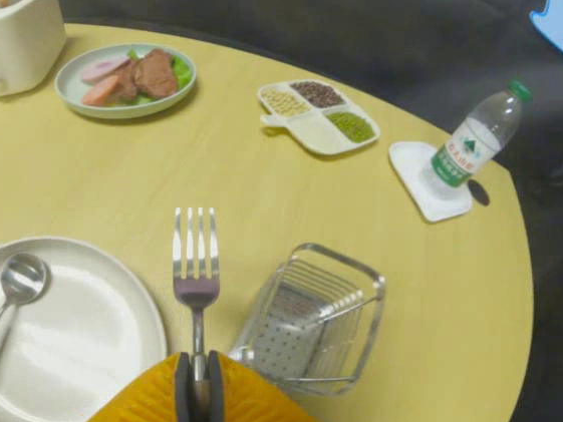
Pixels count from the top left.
1. More than 200 mm between the camera and point (x=353, y=204)? (Y/N)
Y
2. How far off is point (x=149, y=193) from whoever took this picture? No need to be exact.
Point (x=149, y=193) has a depth from the camera of 323 mm.
3. In this picture, how far from the camera is point (x=335, y=58)? No need to be exact.
The distance between the lens and point (x=335, y=58) is 576 mm.
4. How far back from the lens is point (x=449, y=333)? No need to be exact.
The camera depth at point (x=449, y=333) is 327 mm.
5. Give me the difference in range between point (x=107, y=153) and point (x=153, y=407), the first being farther. No need to be exact.
The front-to-back separation from point (x=153, y=407) back to point (x=107, y=153) is 256 mm.
6. Where along the depth axis is point (x=184, y=148), counting from the camera? No need to be exact.
The range from the camera to point (x=184, y=148) is 371 mm.
7. How much distance lies between point (x=107, y=153) and point (x=449, y=333), point to point? No need to be exact.
The real-world distance between point (x=107, y=153) and point (x=449, y=333) is approximately 468 mm.
8. Say how far point (x=335, y=58) is from point (x=353, y=204). No need to be exact.
Point (x=353, y=204) lies at a distance from point (x=335, y=58) of about 381 mm.
